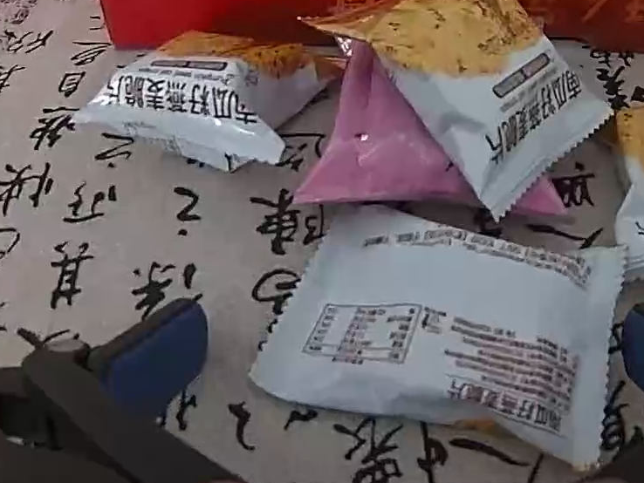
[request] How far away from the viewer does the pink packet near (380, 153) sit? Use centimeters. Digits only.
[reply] 17.8
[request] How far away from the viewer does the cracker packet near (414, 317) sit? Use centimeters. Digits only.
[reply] 14.9
